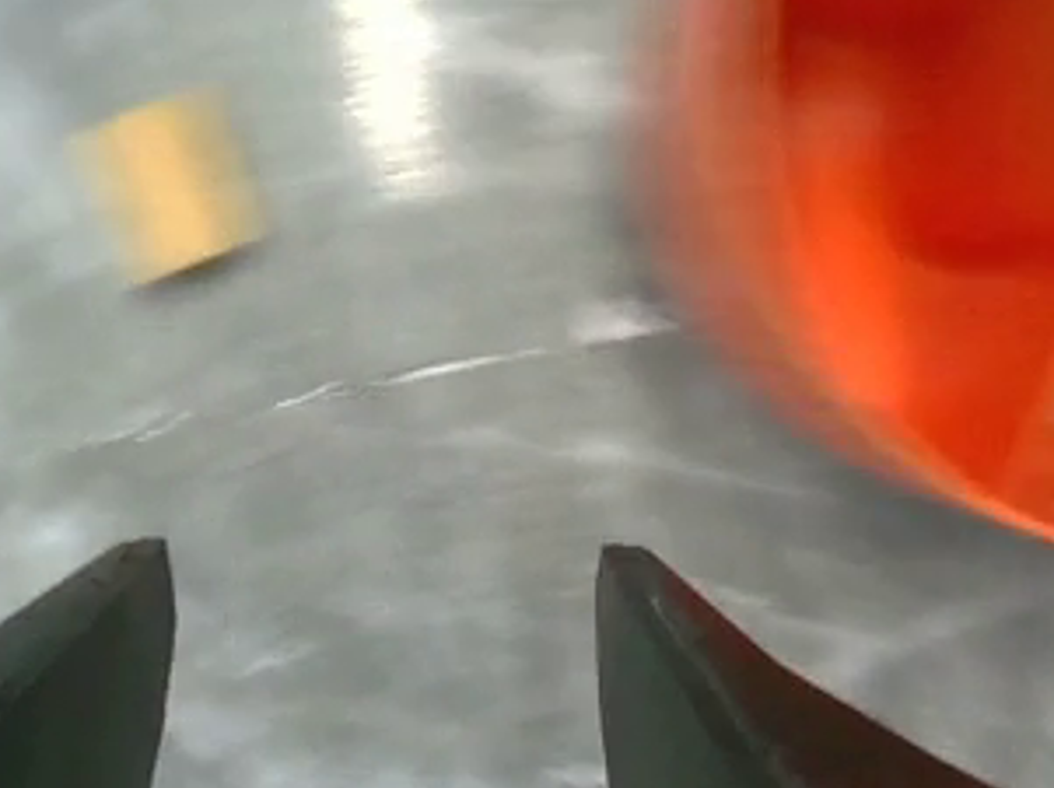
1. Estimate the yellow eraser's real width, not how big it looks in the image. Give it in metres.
0.030
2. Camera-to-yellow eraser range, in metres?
0.270
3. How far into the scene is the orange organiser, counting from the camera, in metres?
0.236
